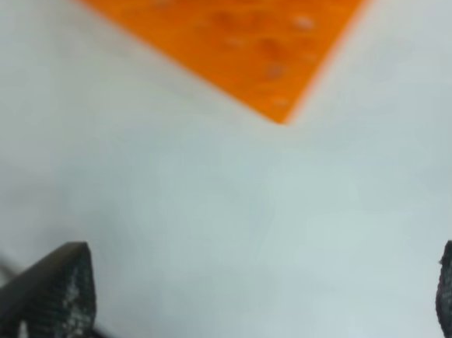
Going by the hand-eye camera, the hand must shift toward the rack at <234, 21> up.
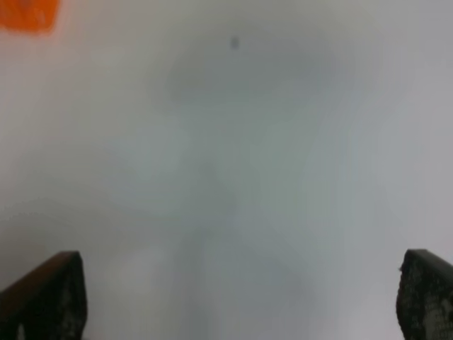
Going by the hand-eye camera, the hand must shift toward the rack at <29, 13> up.
